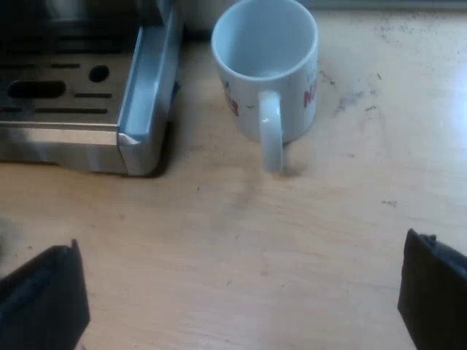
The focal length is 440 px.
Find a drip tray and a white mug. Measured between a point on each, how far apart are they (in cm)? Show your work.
Drip tray: at (142, 95), depth ≈ 38.4 cm
White mug: at (266, 65), depth ≈ 40.6 cm
Offset across the image ≈ 11.2 cm
Depth offset = 40.6 - 38.4 = 2.2 cm
Total distance = √(offset across the image² + depth offset²) = √(11.2² + 2.2²) = 11.4 cm
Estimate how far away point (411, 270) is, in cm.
10.4
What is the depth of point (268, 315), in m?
0.35
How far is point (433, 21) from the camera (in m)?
0.44
